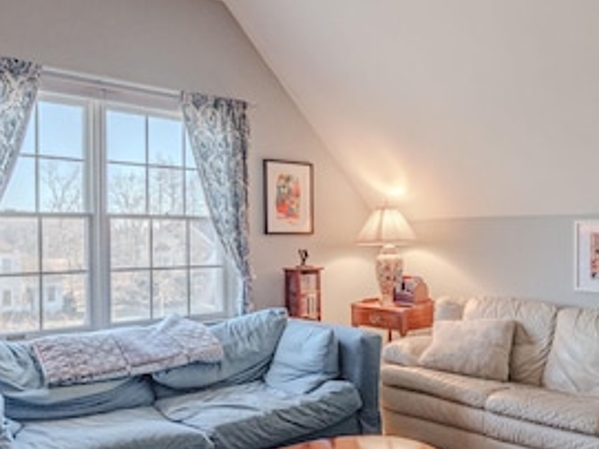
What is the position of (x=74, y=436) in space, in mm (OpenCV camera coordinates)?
(-908, 867, 2556)

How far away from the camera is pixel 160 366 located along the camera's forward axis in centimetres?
324

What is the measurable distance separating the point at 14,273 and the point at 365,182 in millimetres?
2569

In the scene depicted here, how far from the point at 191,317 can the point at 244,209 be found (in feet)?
2.61

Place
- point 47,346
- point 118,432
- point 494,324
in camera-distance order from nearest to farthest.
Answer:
point 118,432, point 47,346, point 494,324

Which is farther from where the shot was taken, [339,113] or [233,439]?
[339,113]

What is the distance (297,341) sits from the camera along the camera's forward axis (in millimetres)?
3538

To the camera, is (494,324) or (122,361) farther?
(494,324)

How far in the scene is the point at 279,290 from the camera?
4445 mm

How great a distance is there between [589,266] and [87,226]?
3092 mm

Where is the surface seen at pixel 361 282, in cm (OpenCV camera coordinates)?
(52, 47, 498)

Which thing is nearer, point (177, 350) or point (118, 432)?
point (118, 432)

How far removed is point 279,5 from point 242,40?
488mm

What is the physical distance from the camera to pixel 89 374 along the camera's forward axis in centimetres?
304

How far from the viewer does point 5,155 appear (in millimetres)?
3308

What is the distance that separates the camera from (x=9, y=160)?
3.32 meters

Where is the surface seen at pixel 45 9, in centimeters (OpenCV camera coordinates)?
(-138, -117, 353)

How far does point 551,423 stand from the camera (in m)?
2.92

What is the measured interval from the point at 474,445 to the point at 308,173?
89.2 inches

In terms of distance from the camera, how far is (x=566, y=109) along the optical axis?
3.33 meters

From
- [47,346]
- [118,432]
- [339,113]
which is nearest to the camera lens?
[118,432]

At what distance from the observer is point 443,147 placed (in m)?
4.12

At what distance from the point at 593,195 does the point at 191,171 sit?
8.44 ft
